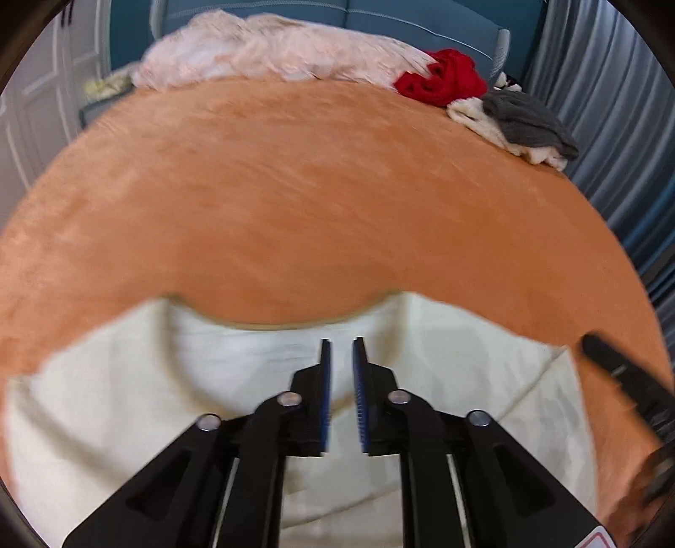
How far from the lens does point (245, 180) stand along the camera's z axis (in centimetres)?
27.1

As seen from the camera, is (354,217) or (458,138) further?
(458,138)

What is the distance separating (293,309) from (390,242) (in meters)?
0.117

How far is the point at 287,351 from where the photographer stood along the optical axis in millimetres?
159

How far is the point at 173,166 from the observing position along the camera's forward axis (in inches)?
10.78

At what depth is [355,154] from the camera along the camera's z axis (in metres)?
0.345

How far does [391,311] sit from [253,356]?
0.323 ft

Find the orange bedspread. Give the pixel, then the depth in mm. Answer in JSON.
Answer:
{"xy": [317, 190], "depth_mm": 277}

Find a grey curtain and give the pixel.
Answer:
(612, 106)

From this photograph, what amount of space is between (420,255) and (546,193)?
0.547 metres

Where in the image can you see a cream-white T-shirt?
(127, 401)

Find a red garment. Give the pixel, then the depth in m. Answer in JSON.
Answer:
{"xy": [443, 80], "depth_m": 0.678}

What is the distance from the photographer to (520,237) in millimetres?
308

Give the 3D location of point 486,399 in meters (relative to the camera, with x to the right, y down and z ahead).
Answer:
(0.097, 0.078, 0.140)

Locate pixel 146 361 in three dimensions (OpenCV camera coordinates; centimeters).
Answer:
(-11.6, 4.8, 12.1)

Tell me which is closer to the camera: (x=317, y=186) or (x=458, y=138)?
(x=317, y=186)

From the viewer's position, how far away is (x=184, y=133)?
0.335 m

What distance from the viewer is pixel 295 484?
0.109 m

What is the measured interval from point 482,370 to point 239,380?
157 millimetres

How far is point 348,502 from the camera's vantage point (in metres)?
0.107

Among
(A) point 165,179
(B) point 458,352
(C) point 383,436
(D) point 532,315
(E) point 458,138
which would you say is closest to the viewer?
(C) point 383,436

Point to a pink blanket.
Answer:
[262,51]
